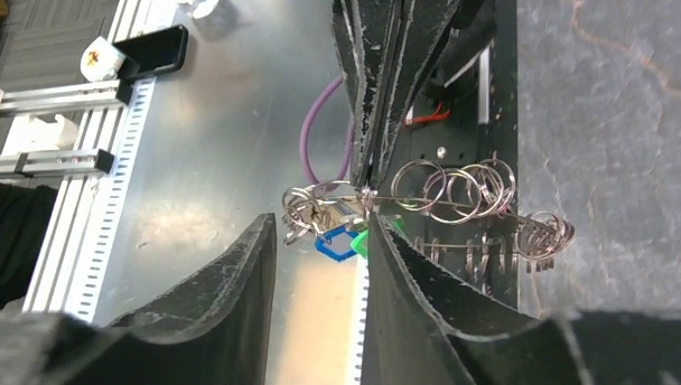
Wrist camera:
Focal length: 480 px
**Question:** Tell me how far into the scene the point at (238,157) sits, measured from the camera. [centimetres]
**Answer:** 60.4 cm.

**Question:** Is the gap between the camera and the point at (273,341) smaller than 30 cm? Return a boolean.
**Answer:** False

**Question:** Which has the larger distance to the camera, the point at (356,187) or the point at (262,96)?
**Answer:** The point at (262,96).

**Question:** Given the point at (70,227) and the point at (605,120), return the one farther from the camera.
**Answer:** The point at (70,227).

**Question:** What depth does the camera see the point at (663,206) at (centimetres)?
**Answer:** 43.7 cm.

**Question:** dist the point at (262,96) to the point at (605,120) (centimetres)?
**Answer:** 39.4 cm.

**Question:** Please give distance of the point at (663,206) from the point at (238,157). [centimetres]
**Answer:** 45.4 cm.

